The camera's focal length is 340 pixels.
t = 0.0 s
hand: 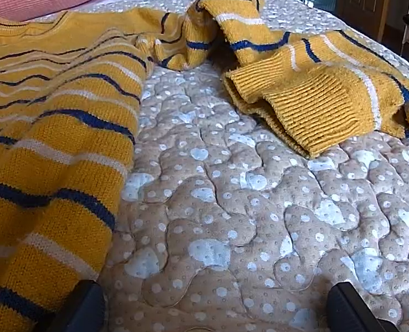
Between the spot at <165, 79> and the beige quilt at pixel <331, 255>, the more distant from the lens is the spot at <165, 79>.
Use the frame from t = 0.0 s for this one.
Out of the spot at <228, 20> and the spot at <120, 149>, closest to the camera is the spot at <120, 149>.
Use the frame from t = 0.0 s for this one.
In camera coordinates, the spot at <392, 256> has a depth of 11.8 centimetres.
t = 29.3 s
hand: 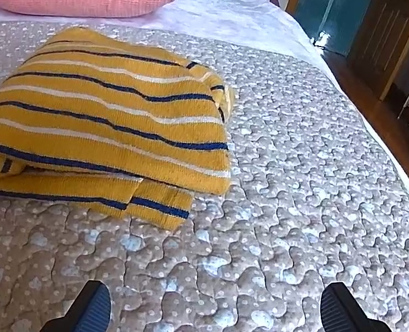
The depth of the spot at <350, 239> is 27.8 centimetres.
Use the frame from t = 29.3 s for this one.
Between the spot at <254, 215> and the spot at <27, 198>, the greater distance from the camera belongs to the spot at <254, 215>.
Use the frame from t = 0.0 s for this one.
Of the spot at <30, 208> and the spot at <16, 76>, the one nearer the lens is the spot at <30, 208>.
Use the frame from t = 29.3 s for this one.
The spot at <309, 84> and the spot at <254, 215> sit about 36.2 centimetres from each other.
